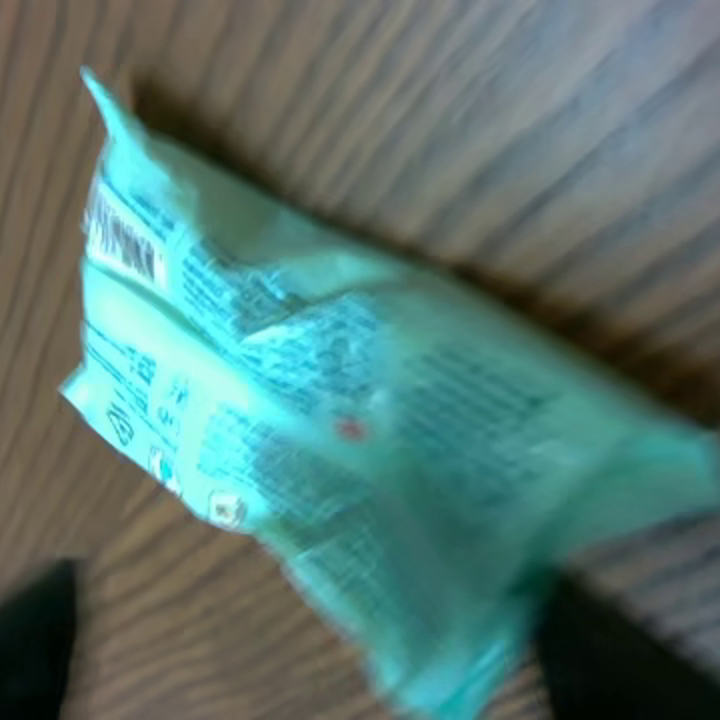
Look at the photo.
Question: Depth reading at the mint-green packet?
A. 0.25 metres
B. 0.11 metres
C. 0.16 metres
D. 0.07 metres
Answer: B.

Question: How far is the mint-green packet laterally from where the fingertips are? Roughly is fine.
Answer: 0.01 metres to the right

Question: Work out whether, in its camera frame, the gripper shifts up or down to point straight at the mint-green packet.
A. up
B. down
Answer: A.

